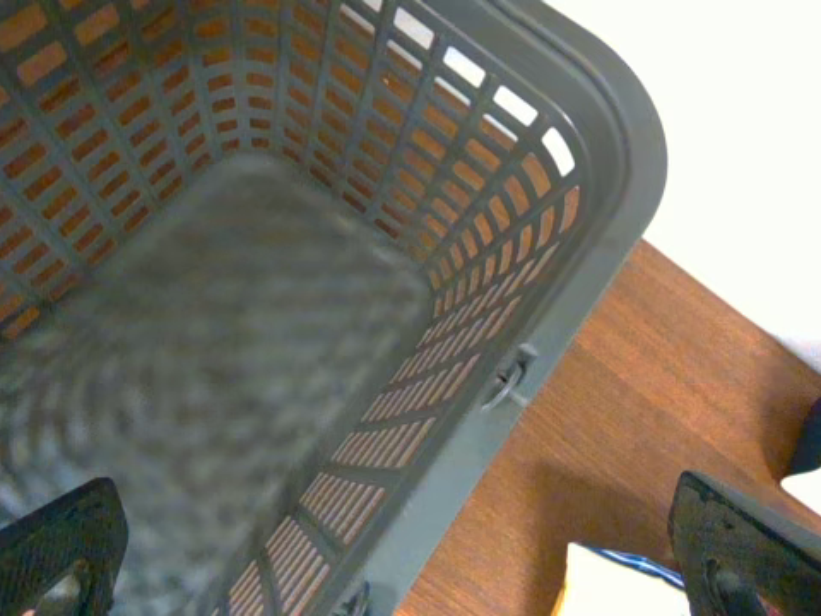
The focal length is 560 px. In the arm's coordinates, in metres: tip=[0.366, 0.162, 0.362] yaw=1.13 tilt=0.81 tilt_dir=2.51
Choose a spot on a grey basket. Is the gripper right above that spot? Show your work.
Grey basket: at (368, 165)
Going straight down, the gripper lands at: (311, 501)
Gap right in the image ≈ 0.028 m
Gap up in the image ≈ 0.248 m
Image right, in the arm's axes = (cos(yaw), sin(yaw)) = (cos(1.13), sin(1.13)) = (0.427, 0.904)
Image up, in the arm's axes = (-sin(yaw), cos(yaw)) = (-0.904, 0.427)
Move = gap right × image right + gap up × image up = 0.028 × (0.427, 0.904) + 0.248 × (-0.904, 0.427) = (-0.212, 0.131) m
Goal = tip + move = (0.366, 0.162) + (-0.212, 0.131) = (0.154, 0.293) m
Length of the move = √((-0.212)² + 0.131²) = 0.249 m
Lined up (within 0.02 m)? 0.249 ≥ 0.02, so no
